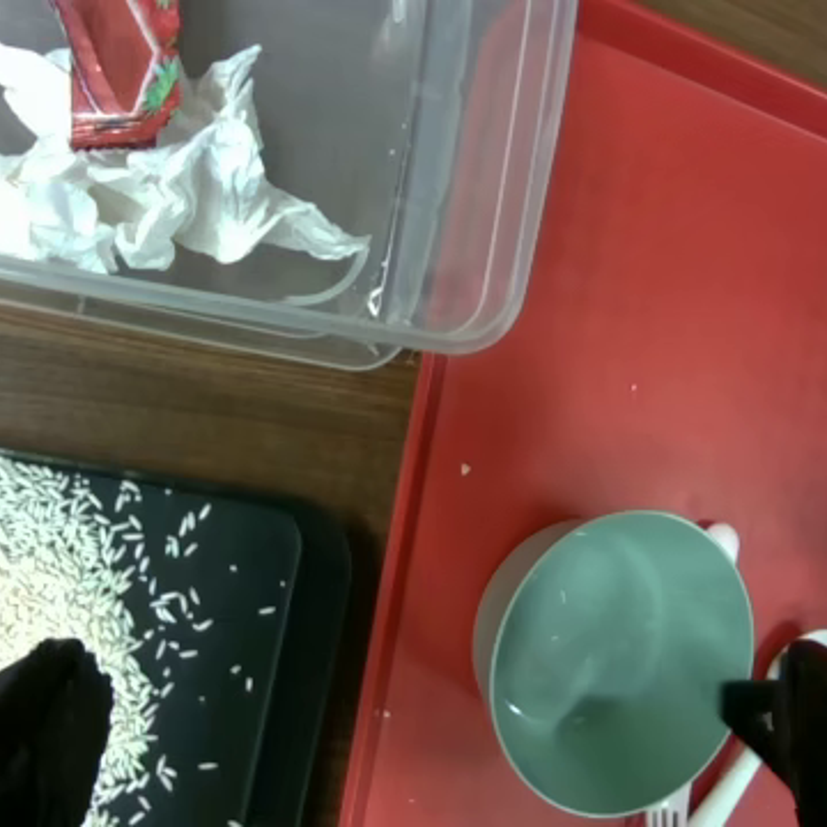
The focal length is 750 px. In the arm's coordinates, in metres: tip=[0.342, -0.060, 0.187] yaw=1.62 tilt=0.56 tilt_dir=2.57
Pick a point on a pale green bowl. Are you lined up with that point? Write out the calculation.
Pale green bowl: pixel (612, 642)
Spot straight below the gripper: (260, 503)
Error right in the image ≈ 0.153 m
Error up in the image ≈ -0.068 m
Image right, in the arm's axes = (cos(yaw), sin(yaw)) = (cos(1.62), sin(1.62)) = (-0.049, 0.999)
Image up, in the arm's axes = (-sin(yaw), cos(yaw)) = (-0.999, -0.049)
Move = error right × image right + error up × image up = 0.153 × (-0.049, 0.999) + (-0.068) × (-0.999, -0.049) = (0.060, 0.156) m
Goal = tip + move = (0.342, -0.060) + (0.060, 0.156) = (0.402, 0.096) m
Length of the move = √(0.060² + 0.156²) = 0.167 m
Lined up (within 0.02 m)? 0.167 ≥ 0.02, so no
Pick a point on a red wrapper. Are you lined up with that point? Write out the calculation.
Red wrapper: pixel (148, 95)
Spot straight below the gripper: (260, 503)
Error right in the image ≈ -0.039 m
Error up in the image ≈ 0.123 m
Image right, in the arm's axes = (cos(yaw), sin(yaw)) = (cos(1.62), sin(1.62)) = (-0.049, 0.999)
Image up, in the arm's axes = (-sin(yaw), cos(yaw)) = (-0.999, -0.049)
Move = error right × image right + error up × image up = -0.039 × (-0.049, 0.999) + 0.123 × (-0.999, -0.049) = (-0.121, -0.045) m
Goal = tip + move = (0.342, -0.060) + (-0.121, -0.045) = (0.221, -0.105) m
Length of the move = √((-0.121)² + (-0.045)²) = 0.129 m
Lined up (within 0.02 m)? 0.129 ≥ 0.02, so no
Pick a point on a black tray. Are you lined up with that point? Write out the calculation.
Black tray: pixel (249, 731)
Spot straight below the gripper: (260, 503)
Error right in the image ≈ -0.004 m
Error up in the image ≈ -0.087 m
Image right, in the arm's axes = (cos(yaw), sin(yaw)) = (cos(1.62), sin(1.62)) = (-0.049, 0.999)
Image up, in the arm's axes = (-sin(yaw), cos(yaw)) = (-0.999, -0.049)
Move = error right × image right + error up × image up = -0.004 × (-0.049, 0.999) + (-0.087) × (-0.999, -0.049) = (0.087, 0.000) m
Goal = tip + move = (0.342, -0.060) + (0.087, 0.000) = (0.429, -0.060) m
Length of the move = √(0.087² + 0.000²) = 0.087 m
Lined up (within 0.02 m)? 0.087 ≥ 0.02, so no
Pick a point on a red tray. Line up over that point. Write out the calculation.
Red tray: pixel (720, 380)
Spot straight below the gripper: (260, 503)
Error right in the image ≈ 0.212 m
Error up in the image ≈ 0.051 m
Image right, in the arm's axes = (cos(yaw), sin(yaw)) = (cos(1.62), sin(1.62)) = (-0.049, 0.999)
Image up, in the arm's axes = (-sin(yaw), cos(yaw)) = (-0.999, -0.049)
Move = error right × image right + error up × image up = 0.212 × (-0.049, 0.999) + 0.051 × (-0.999, -0.049) = (-0.061, 0.209) m
Goal = tip + move = (0.342, -0.060) + (-0.061, 0.209) = (0.281, 0.149) m
Length of the move = √((-0.061)² + 0.209²) = 0.218 m
Lined up before moving (within 0.02 m)? 0.218 ≥ 0.02, so no
